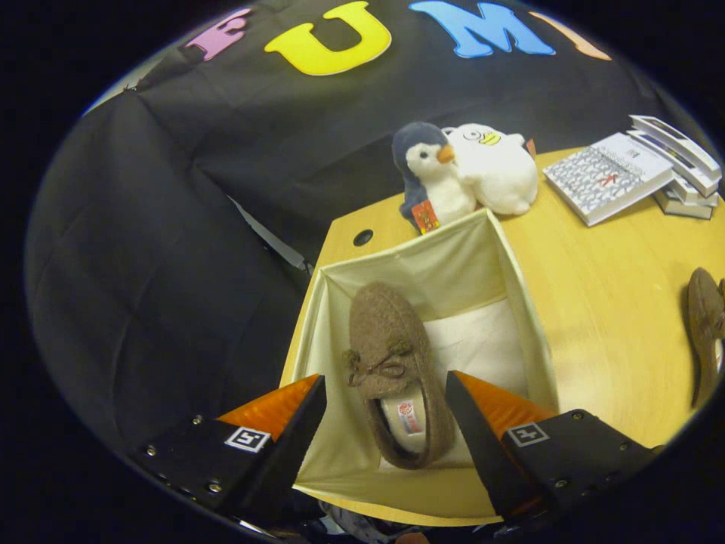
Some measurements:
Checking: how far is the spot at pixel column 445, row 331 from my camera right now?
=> 12.5 inches
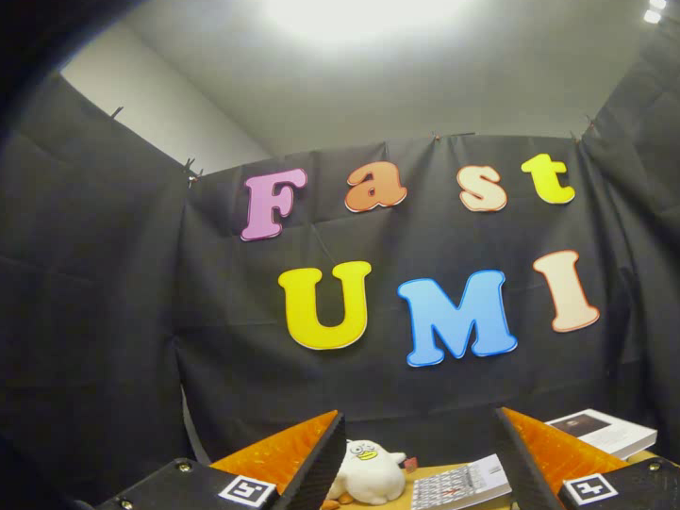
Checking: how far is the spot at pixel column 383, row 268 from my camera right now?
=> 39.7 inches
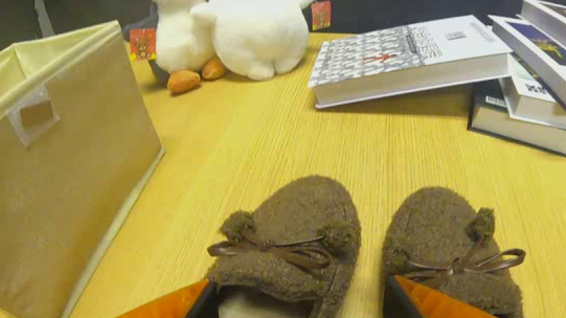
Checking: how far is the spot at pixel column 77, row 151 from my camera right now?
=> 9.6 inches
